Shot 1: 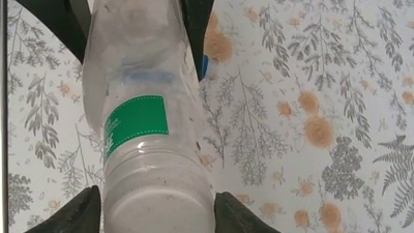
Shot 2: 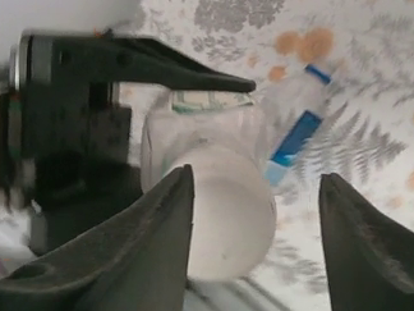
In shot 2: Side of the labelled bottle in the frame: right.
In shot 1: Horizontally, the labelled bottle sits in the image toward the left.
